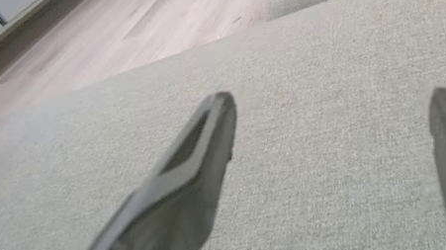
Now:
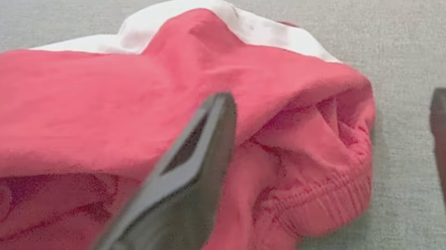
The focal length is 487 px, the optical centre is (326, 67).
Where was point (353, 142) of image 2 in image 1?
hidden
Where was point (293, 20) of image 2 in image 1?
[350, 30]
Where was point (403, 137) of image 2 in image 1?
out of view
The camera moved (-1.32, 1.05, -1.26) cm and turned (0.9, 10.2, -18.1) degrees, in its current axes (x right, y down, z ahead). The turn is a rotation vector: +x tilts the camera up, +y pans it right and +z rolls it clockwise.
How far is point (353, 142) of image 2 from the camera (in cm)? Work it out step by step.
In image 1: hidden, so can't triangulate
Depth by eye ≈ 21.0 cm
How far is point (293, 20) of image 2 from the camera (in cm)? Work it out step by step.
In image 1: (350, 30)
Lens distortion: small
With the camera's turn undone = (350, 30) rotated by (-0.9, -10.2, 18.1) degrees = (274, 33)
Parallax in x = 274 - 293 = -19 px
Pixels from centre = 274 - 326 = -52 px
Depth = (focal length * move right - pixels from centre * move ahead) / parallax = (487 * (-1.32) - (-52) * (-1.26)) / (-19) = (-642.84 - 65.52) / (-19) = -708.36 / (-19) = 37.3 cm
